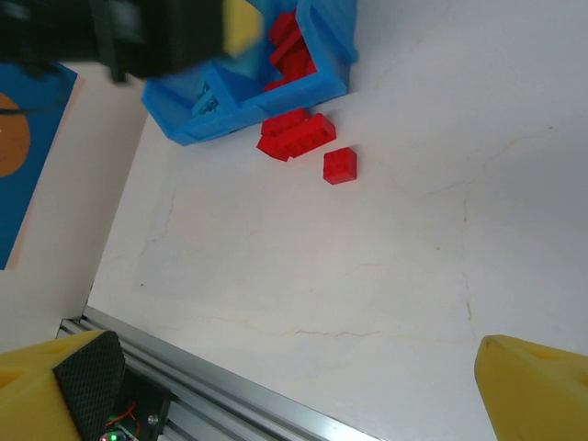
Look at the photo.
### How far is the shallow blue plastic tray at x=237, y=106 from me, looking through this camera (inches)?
18.4

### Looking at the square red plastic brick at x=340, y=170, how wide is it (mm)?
35

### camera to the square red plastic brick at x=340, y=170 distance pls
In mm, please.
384

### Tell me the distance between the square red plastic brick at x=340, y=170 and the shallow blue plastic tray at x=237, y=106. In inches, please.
6.9

